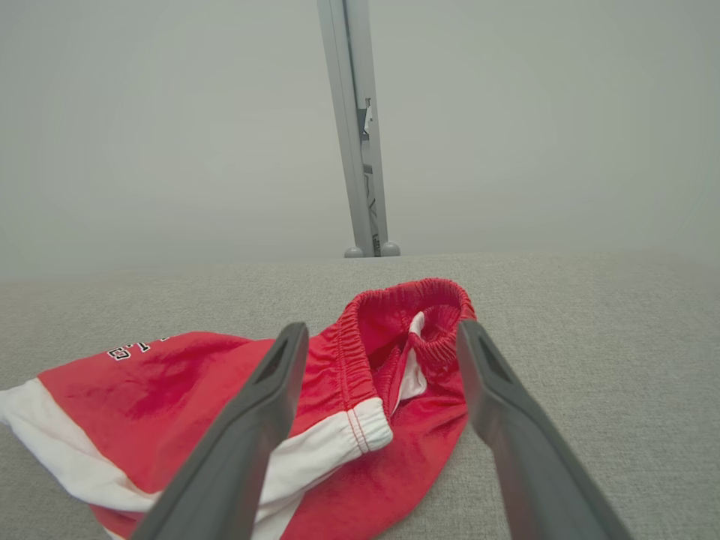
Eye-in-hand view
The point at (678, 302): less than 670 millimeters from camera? yes
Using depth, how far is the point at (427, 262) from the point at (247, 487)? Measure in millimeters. My estimate is 372 millimeters.
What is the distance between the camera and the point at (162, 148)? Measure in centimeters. The point at (162, 148) sits about 69.9 centimeters away.
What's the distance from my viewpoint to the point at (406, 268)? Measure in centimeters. Estimated at 40.8 centimeters.
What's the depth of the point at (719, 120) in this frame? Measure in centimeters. 56.2 centimeters, roughly.
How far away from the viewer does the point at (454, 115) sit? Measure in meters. 0.622 meters or so.
